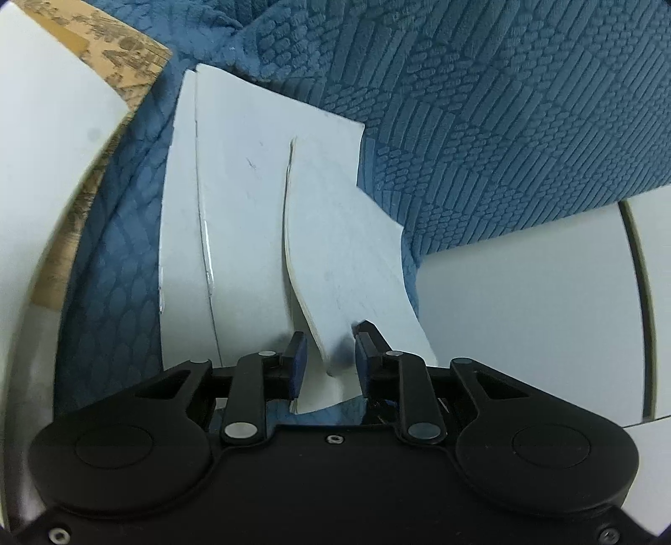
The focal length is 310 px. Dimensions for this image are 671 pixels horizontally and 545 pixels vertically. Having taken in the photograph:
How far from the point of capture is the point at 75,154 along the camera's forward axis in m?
0.06

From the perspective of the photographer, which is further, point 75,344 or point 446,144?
point 446,144

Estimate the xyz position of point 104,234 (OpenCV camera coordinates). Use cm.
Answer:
(-9.8, -1.6, 10.8)

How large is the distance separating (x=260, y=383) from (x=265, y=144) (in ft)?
0.53

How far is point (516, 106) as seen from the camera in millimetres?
208

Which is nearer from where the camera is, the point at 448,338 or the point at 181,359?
the point at 181,359

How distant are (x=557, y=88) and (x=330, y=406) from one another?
32.0 cm

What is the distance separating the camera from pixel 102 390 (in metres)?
0.10

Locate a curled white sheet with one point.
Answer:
[348, 252]

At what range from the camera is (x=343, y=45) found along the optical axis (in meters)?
0.18

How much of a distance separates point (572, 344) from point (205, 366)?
0.47m

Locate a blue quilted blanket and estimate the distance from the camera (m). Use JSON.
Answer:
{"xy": [503, 126], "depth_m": 0.231}

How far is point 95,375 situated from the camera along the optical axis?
9.6 centimetres

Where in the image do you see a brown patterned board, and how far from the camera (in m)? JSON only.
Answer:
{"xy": [122, 59], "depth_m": 0.089}

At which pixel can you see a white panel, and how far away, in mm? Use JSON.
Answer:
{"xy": [524, 315], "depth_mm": 400}

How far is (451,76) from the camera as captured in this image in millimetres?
199

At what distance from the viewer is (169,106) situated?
135 mm

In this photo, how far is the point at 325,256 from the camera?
8.09 inches

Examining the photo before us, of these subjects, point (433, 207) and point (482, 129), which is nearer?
point (482, 129)

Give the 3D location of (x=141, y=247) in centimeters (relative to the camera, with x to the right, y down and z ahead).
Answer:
(-8.7, -1.1, 12.4)

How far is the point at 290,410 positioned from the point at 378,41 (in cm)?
25.7
